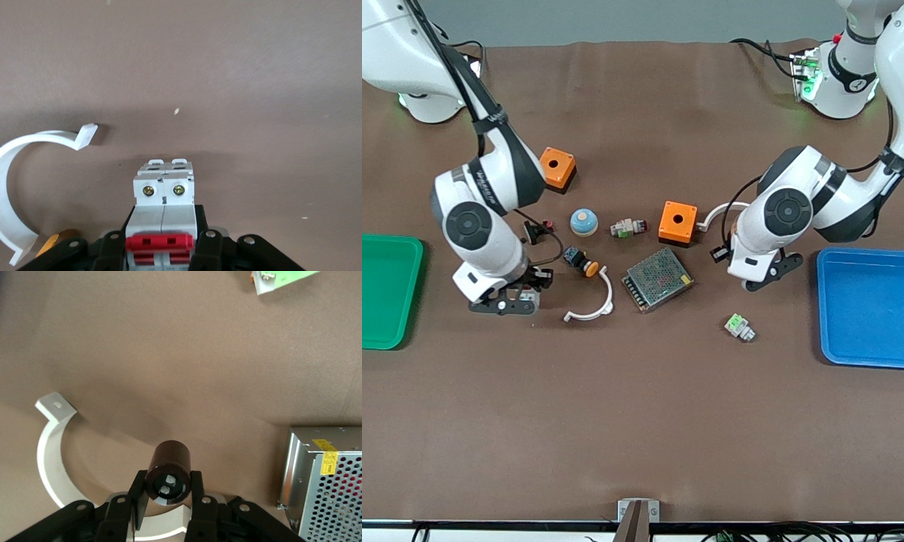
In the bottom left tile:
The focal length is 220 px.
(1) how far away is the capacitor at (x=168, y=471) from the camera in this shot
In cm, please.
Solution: 14.2 cm
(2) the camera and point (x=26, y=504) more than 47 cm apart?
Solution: No
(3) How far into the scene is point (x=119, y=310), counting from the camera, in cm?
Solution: 16.7 cm
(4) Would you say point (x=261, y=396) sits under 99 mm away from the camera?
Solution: No
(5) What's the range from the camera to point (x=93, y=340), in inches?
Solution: 7.0 in
